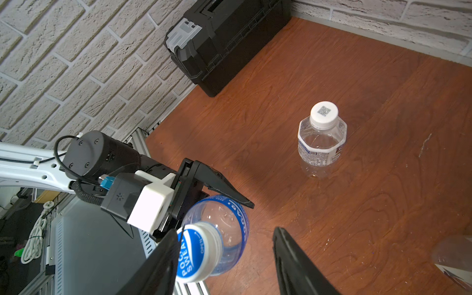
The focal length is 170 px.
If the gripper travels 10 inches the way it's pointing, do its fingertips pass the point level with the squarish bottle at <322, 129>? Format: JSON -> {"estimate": true}
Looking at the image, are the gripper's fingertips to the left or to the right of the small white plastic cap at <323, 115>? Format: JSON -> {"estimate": "left"}
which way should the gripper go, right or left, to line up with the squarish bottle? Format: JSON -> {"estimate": "right"}
